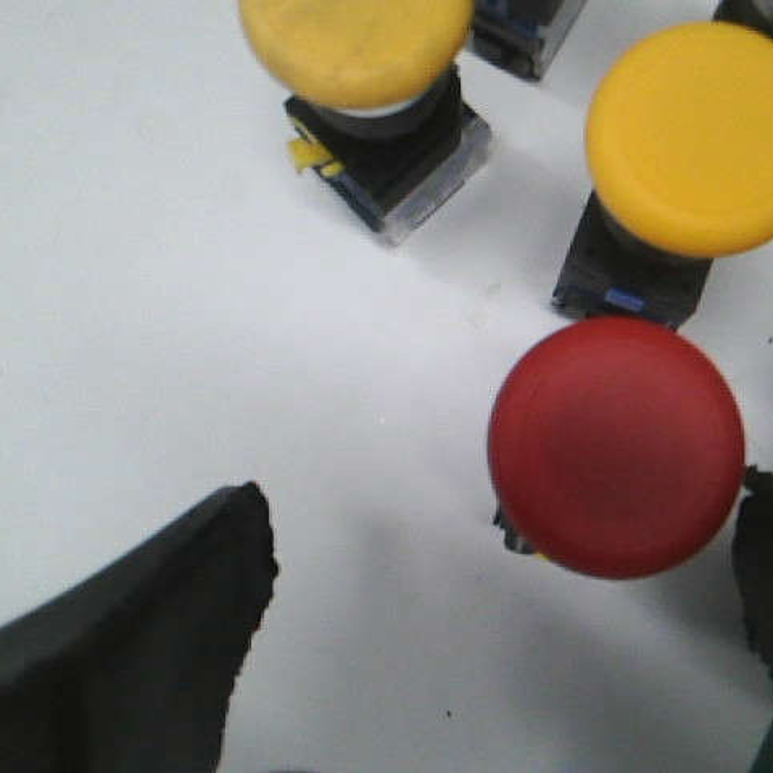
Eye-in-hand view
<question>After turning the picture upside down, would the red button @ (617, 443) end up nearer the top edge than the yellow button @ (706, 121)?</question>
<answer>Yes</answer>
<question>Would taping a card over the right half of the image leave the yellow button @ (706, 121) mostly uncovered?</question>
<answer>No</answer>
